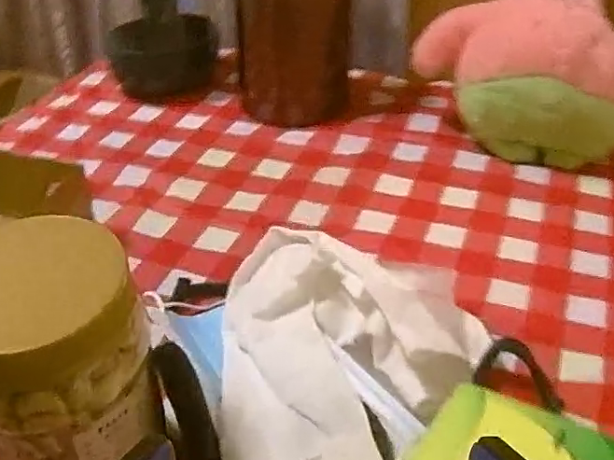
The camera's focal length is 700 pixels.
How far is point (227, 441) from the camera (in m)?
0.33
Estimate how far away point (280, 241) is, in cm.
42.1
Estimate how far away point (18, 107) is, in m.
2.01
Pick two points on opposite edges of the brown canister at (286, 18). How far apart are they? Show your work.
True size ≈ 10.4 cm
Edges: (237, 18), (351, 18)
Size in pixels = 351 - 237 = 114 px
